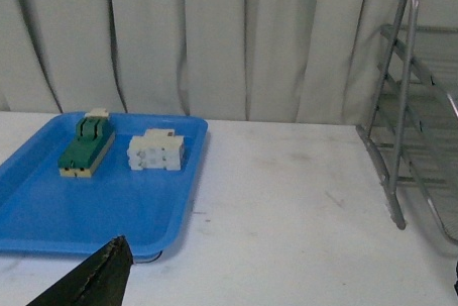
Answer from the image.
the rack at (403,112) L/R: right
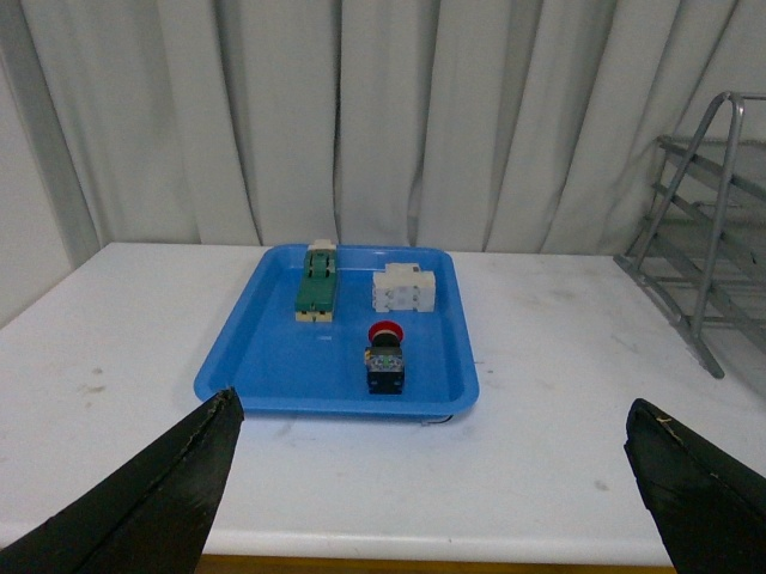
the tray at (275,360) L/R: left
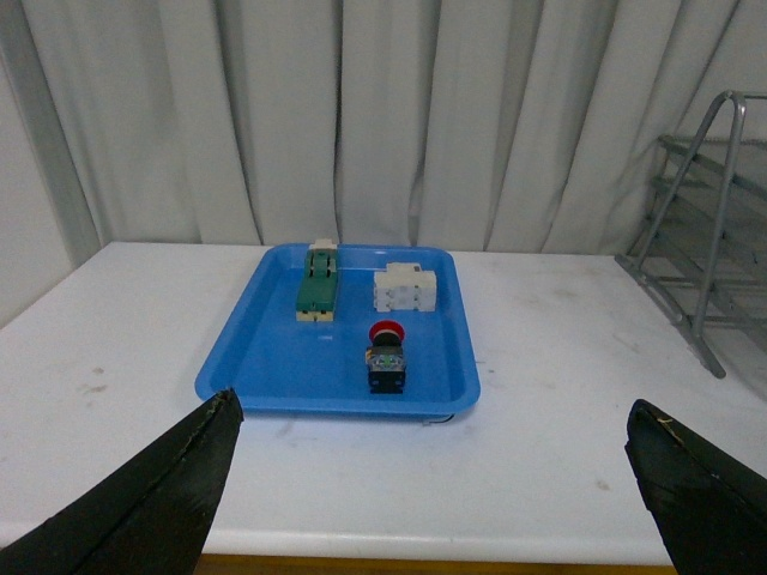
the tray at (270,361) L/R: left
